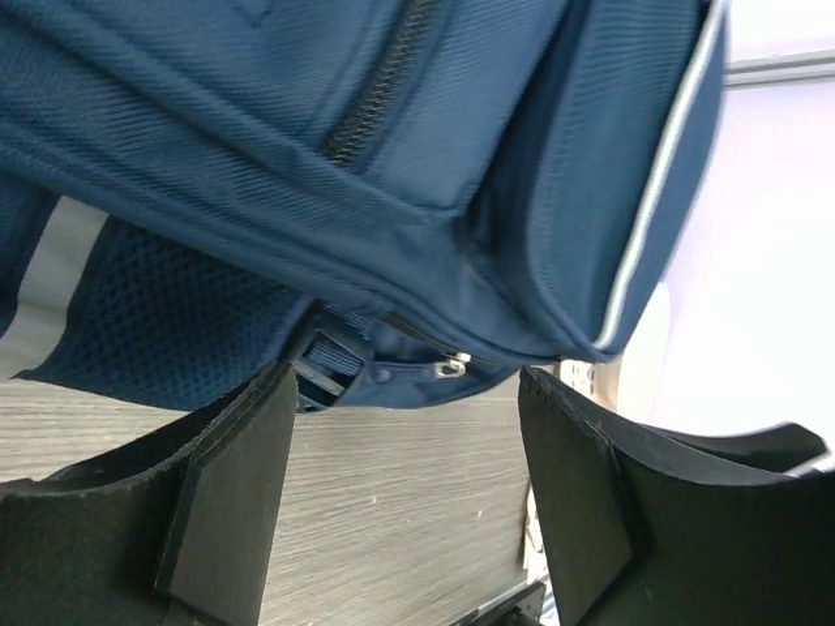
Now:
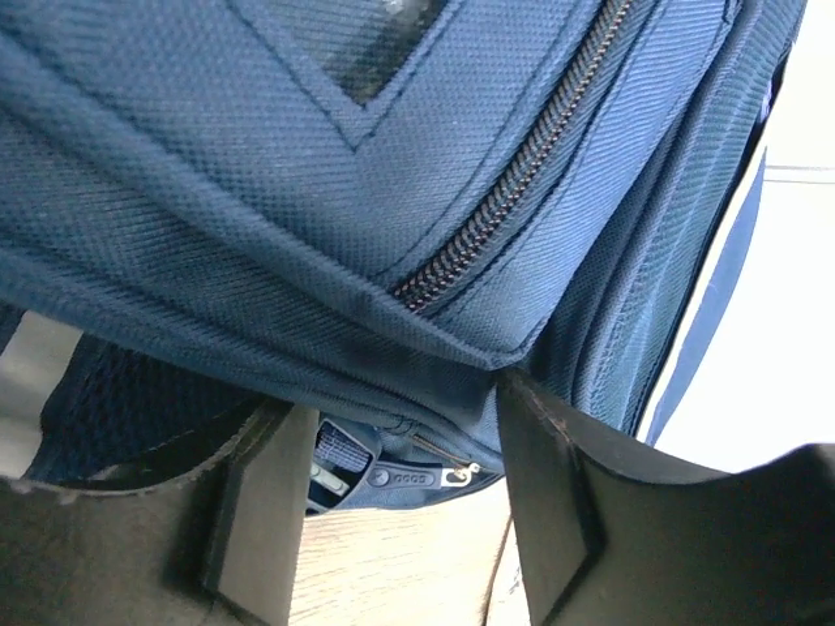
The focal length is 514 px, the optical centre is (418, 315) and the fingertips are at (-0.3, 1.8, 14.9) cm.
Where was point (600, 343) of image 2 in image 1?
[536, 203]
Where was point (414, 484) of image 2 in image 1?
[412, 378]
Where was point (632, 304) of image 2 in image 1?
[561, 165]
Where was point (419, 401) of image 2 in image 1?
[384, 275]
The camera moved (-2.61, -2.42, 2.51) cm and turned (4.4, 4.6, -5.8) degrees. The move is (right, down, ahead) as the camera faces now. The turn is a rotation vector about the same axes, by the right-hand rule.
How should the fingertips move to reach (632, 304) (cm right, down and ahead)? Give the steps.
In image 1: (561, 165)
Lens distortion: small
Corrected for the turn = (561, 165) rotated by (-4.4, -4.6, 5.8) degrees = (527, 222)
Parallax in x = 527 - 632 = -105 px
Pixels from centre = 527 - 418 = 109 px
Depth = (focal length * move right - pixels from centre * move ahead) / parallax = (514 * (-2.61) - 109 * 2.51) / (-105) = (-1341.54 - 273.59) / (-105) = -1615.13 / (-105) = 15.4 cm
Right of the camera = (x - centre x) * depth / focal length = (632 - 418) * 15.4 / 514 = 6.4 cm
Down from the camera = (y - centre y) * depth / focal length = (304 - 315) * 15.4 / 514 = -0.3 cm
Offset = (right, down, depth) - fingertips = (6.4, -0.3, 15.4) - (-0.3, 1.8, 14.9) = (6.7, -2.1, 0.5) cm
Would closing now pinch that exact spot? no
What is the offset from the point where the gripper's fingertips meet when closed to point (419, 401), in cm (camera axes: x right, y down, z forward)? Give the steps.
In image 1: (384, 275)
Lens distortion: small
Corrected for the turn = (384, 275) rotated by (-4.4, -4.6, 5.8) degrees = (345, 309)
Parallax in y = 309 - 401 = -92 px
Pixels from centre = 309 - 315 = -6 px
Depth = (focal length * move down - pixels from centre * move ahead) / parallax = (514 * (-2.42) - (-6) * 2.51) / (-92) = (-1243.88 - (-15.06)) / (-92) = -1228.82 / (-92) = 13.4 cm
Right of the camera = (x - centre x) * depth / focal length = (419 - 418) * 13.4 / 514 = 0.0 cm
Down from the camera = (y - centre y) * depth / focal length = (401 - 315) * 13.4 / 514 = 2.2 cm
Offset = (right, down, depth) - fingertips = (0.0, 2.2, 13.4) - (-0.3, 1.8, 14.9) = (0.3, 0.4, -1.5) cm
Would closing now pinch that exact spot? maybe
